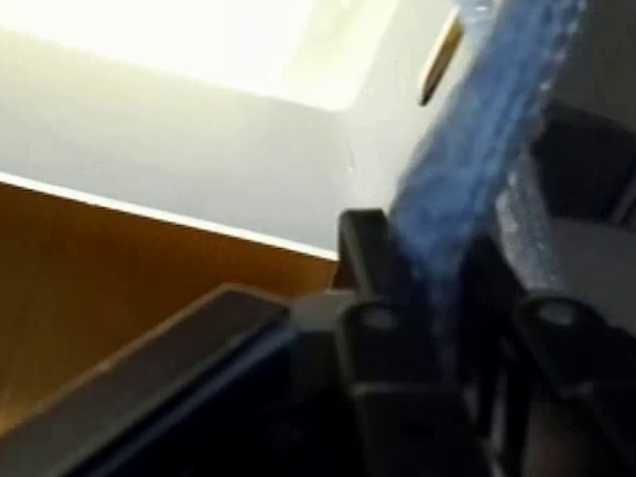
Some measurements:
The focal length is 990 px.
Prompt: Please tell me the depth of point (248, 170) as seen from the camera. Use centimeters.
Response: 64.4 cm

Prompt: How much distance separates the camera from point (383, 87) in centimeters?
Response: 65.4 cm

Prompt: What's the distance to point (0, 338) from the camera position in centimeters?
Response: 60.7 cm

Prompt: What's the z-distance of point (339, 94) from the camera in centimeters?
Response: 69.7 cm

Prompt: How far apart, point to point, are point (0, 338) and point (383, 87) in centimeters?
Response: 29.2 cm

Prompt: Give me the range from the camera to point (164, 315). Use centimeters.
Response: 66.7 cm

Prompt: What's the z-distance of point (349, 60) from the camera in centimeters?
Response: 68.1 cm

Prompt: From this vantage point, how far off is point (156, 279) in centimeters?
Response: 68.0 cm

